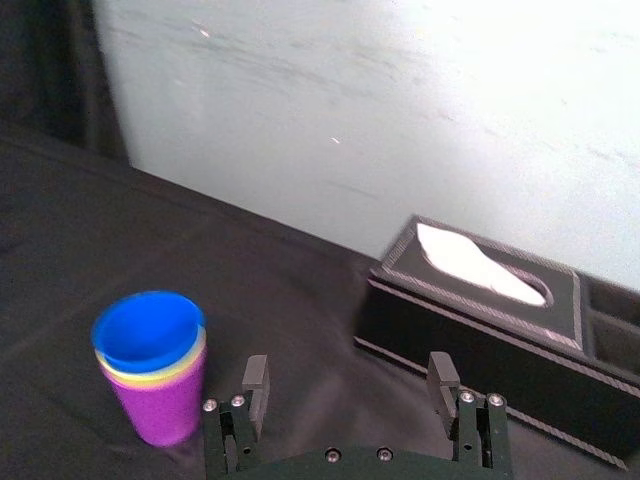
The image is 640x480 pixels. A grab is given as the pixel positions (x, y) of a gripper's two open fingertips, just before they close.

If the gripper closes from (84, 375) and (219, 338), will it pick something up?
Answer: Yes

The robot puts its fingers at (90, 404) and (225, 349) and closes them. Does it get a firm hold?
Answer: Yes

